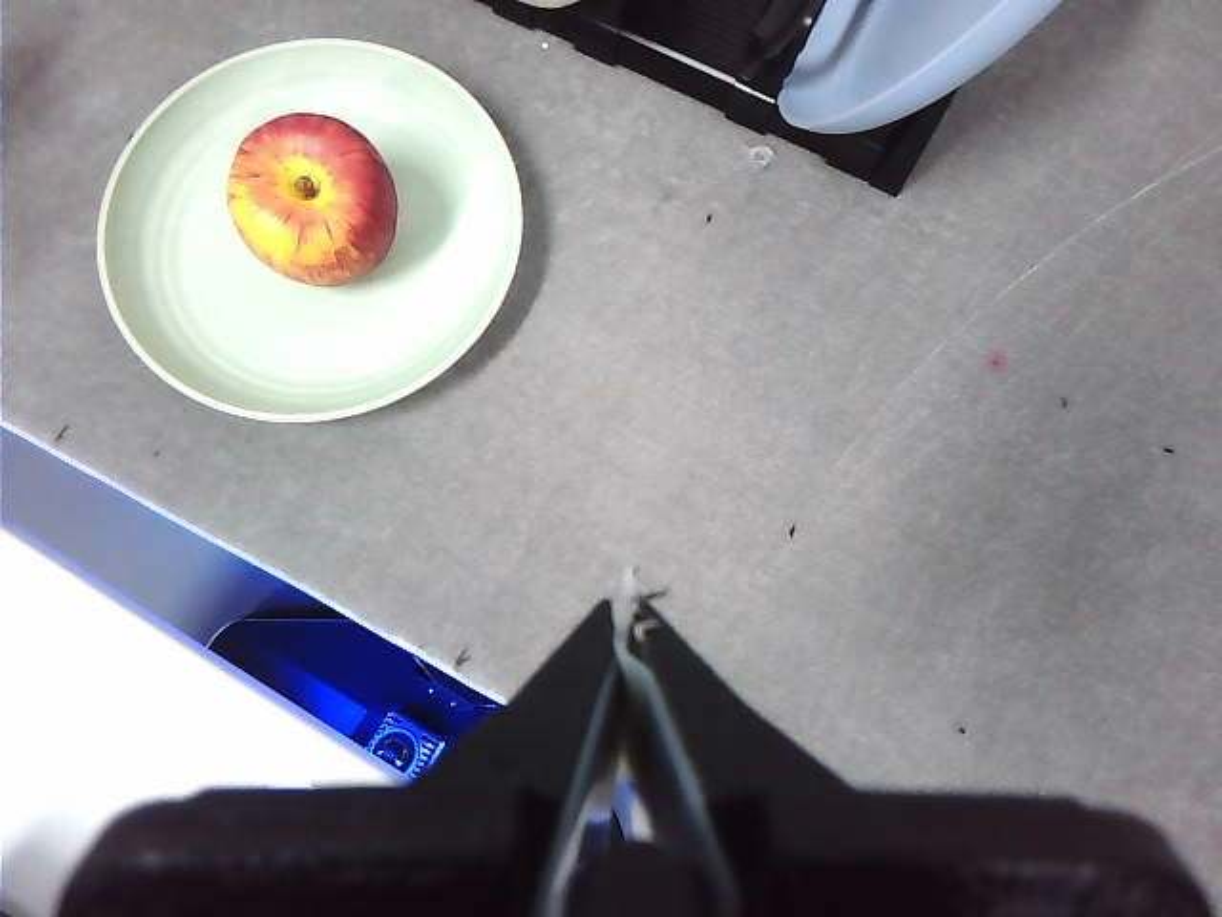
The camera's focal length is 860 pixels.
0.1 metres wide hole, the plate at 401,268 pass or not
no
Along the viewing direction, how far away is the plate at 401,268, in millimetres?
Roughly 424 millimetres from the viewpoint.
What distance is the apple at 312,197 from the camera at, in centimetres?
37.1 centimetres.
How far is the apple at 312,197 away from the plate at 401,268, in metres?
Close to 0.061 metres.
